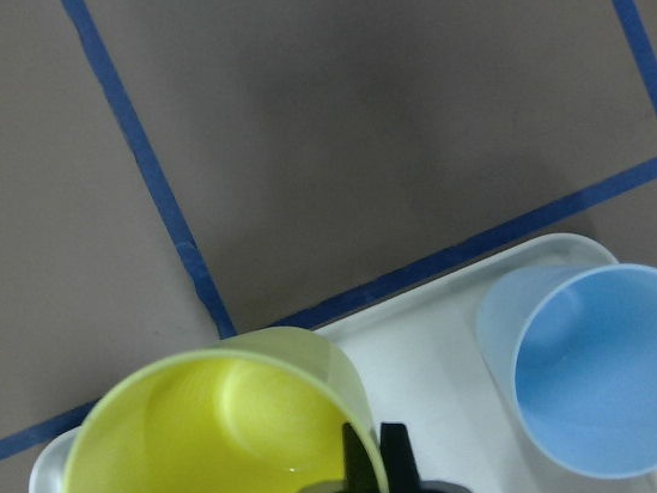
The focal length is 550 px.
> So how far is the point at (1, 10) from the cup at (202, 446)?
22.1 cm
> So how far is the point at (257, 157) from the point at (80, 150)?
8.4 cm
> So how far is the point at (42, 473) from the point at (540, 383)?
24.2 cm
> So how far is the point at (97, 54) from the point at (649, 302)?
26.3 cm
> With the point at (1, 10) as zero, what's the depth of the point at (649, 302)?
-5.0 cm
